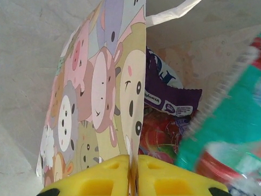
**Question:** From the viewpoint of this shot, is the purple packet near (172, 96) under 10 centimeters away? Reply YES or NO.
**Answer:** NO

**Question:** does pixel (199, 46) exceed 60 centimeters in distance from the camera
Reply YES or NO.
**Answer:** NO

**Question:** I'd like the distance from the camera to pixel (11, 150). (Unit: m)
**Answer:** approx. 0.292 meters

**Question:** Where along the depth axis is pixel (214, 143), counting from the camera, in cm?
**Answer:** approx. 10.9 centimeters

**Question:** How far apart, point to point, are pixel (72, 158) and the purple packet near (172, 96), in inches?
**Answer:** approx. 4.0 inches

